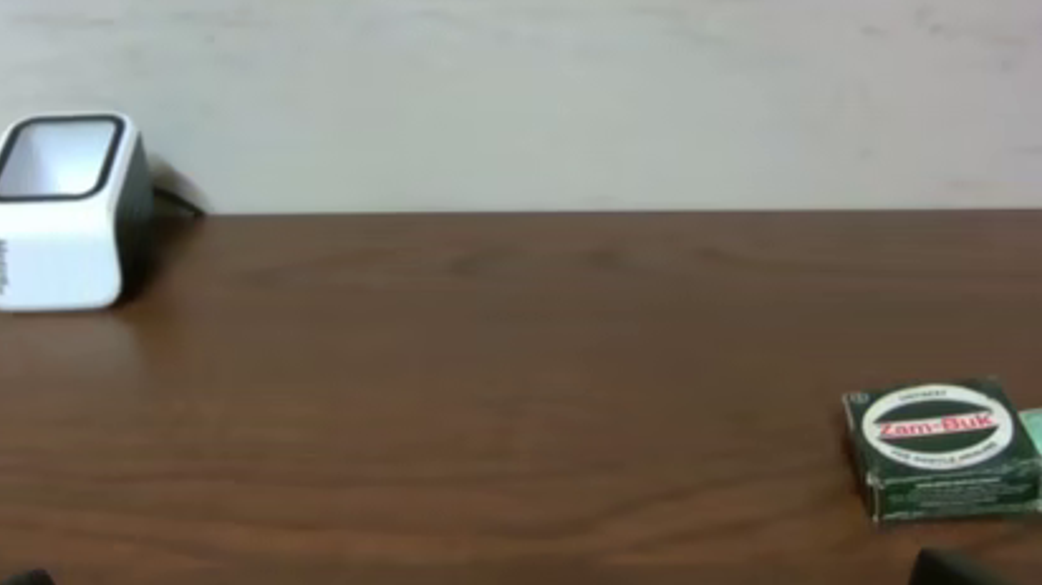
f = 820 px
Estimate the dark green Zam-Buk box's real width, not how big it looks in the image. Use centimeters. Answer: 6.9
